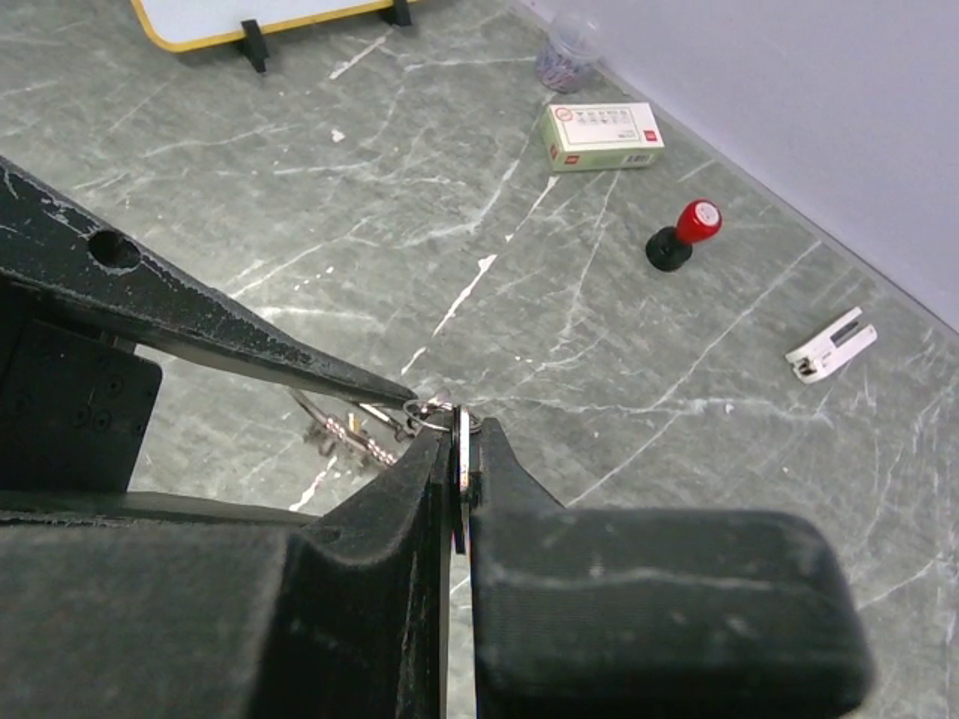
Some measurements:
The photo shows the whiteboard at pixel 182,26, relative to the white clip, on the left.
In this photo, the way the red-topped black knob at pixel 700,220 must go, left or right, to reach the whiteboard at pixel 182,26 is left.
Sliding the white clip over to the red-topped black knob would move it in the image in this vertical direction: up.
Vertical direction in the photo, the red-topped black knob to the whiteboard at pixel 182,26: up.
